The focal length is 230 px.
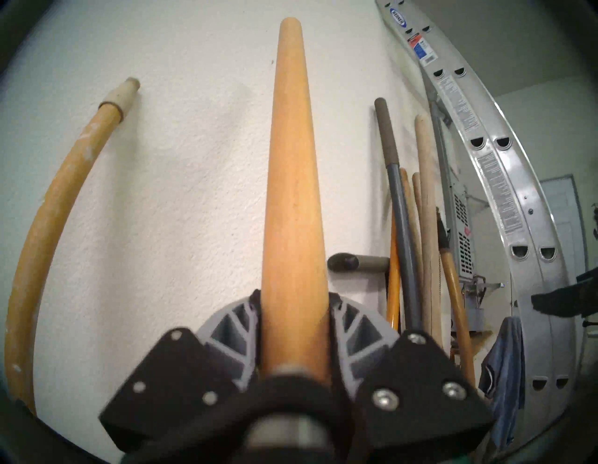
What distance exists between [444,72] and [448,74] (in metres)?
0.02

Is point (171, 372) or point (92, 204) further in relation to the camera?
point (92, 204)

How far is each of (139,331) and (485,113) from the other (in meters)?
0.88

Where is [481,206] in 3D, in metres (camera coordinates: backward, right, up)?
(-2.143, 1.921, 0.251)

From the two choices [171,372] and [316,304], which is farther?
[316,304]

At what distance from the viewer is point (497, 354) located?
743 mm

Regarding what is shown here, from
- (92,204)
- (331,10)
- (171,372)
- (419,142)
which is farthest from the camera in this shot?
(331,10)

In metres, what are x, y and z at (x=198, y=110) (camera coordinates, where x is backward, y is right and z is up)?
(-0.293, -0.136, 0.164)

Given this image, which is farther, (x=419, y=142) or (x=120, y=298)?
(x=419, y=142)

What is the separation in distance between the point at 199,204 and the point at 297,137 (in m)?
0.19

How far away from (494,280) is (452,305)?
6.849 feet

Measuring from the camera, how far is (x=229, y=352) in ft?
0.24

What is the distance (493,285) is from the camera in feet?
6.42

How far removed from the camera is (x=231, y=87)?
33.2 centimetres

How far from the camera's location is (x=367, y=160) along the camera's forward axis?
1.861 feet

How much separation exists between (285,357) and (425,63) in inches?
38.78

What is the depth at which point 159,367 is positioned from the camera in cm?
6.0

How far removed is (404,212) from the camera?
484 mm

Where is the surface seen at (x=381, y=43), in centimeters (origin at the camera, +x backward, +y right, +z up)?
(-80.8, 34.2, 76.1)

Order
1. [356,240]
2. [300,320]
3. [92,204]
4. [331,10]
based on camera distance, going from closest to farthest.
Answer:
[300,320] < [92,204] < [356,240] < [331,10]

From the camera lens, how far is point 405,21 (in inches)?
30.44

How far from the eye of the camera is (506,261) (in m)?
1.98

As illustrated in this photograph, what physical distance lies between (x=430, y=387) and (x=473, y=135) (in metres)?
0.73
